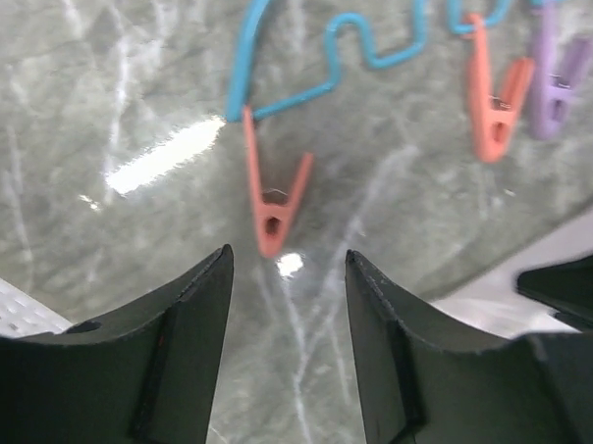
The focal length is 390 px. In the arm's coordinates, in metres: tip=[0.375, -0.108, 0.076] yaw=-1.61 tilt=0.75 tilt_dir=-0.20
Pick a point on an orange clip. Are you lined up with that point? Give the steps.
Orange clip: pixel (273, 219)
Going straight down, the gripper lands at: (279, 232)
Offset right in the image ~ -0.002 m
Offset up in the image ~ 0.006 m
Image right, in the arm's axes = (cos(yaw), sin(yaw)) = (cos(-1.61), sin(-1.61)) = (-0.039, -0.999)
Image up, in the arm's axes = (-sin(yaw), cos(yaw)) = (0.999, -0.039)
Move = offset right * image right + offset up * image up = -0.002 * (-0.039, -0.999) + 0.006 * (0.999, -0.039) = (0.006, 0.002) m
Goal = tip + move = (0.375, -0.108) + (0.006, 0.002) = (0.381, -0.106) m
Length of the move = sqrt(0.006**2 + 0.002**2) = 0.006 m
Lined up (within 0.02 m)? 0.006 < 0.02, so yes
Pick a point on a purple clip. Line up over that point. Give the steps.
Purple clip: pixel (553, 90)
Going straight down, the gripper lands at: (279, 232)
Offset right in the image ~ 0.154 m
Offset up in the image ~ 0.078 m
Image right, in the arm's axes = (cos(yaw), sin(yaw)) = (cos(-1.61), sin(-1.61)) = (-0.039, -0.999)
Image up, in the arm's axes = (-sin(yaw), cos(yaw)) = (0.999, -0.039)
Move = offset right * image right + offset up * image up = 0.154 * (-0.039, -0.999) + 0.078 * (0.999, -0.039) = (0.072, -0.157) m
Goal = tip + move = (0.375, -0.108) + (0.072, -0.157) = (0.447, -0.265) m
Length of the move = sqrt(0.072**2 + (-0.157)**2) = 0.173 m
Lined up already (within 0.02 m)? 0.173 >= 0.02, so no
